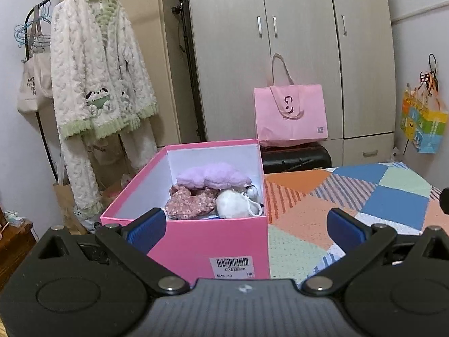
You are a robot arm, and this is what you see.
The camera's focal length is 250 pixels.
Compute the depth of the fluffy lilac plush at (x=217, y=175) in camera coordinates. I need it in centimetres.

39.3 cm

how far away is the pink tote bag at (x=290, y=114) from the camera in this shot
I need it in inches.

42.9 in

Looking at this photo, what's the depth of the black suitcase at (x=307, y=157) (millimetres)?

1056 mm

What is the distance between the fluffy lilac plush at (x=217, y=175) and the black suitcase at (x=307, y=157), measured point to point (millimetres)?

734 mm

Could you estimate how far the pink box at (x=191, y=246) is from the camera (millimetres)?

268 mm

